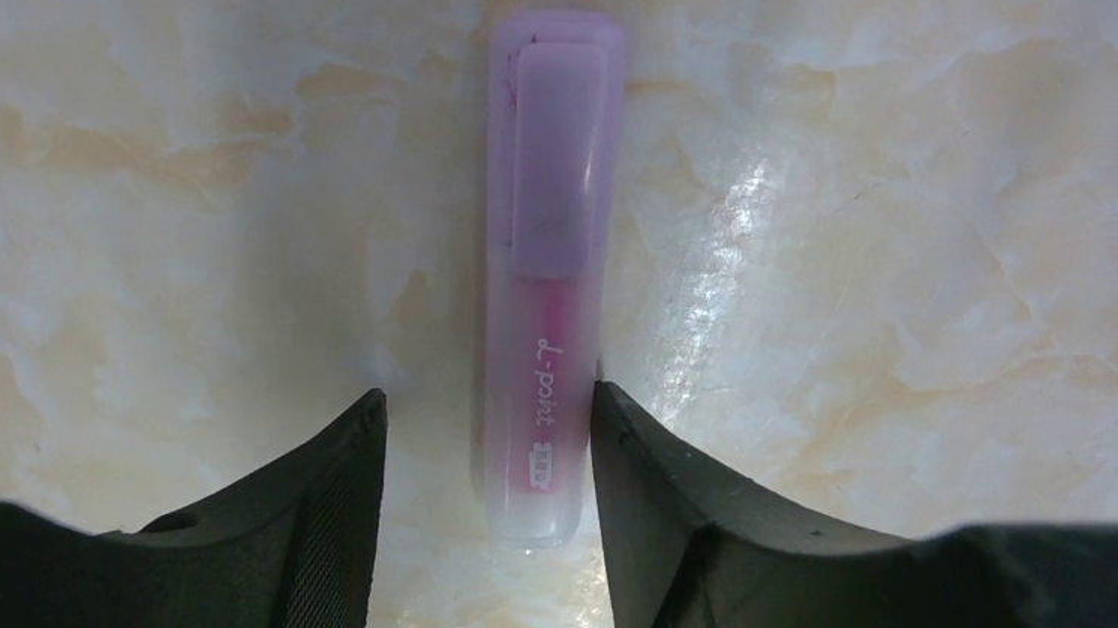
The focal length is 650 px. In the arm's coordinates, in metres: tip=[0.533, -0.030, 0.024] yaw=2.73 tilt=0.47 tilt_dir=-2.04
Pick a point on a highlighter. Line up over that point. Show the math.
Highlighter: pixel (559, 48)
Spot straight below the gripper: (493, 398)
Error right in the picture ≈ 0.012 m
Error up in the picture ≈ 0.075 m
Picture right, in the arm's axes = (cos(yaw), sin(yaw)) = (cos(2.73), sin(2.73)) = (-0.916, 0.400)
Picture up, in the arm's axes = (-sin(yaw), cos(yaw)) = (-0.400, -0.916)
Move = error right × picture right + error up × picture up = 0.012 × (-0.916, 0.400) + 0.075 × (-0.400, -0.916) = (-0.041, -0.064) m
New position = tip + move = (0.533, -0.030) + (-0.041, -0.064) = (0.492, -0.094) m
Distance to move = √((-0.041)² + (-0.064)²) = 0.076 m
Lined up already (within 0.02 m)? 0.076 ≥ 0.02, so no
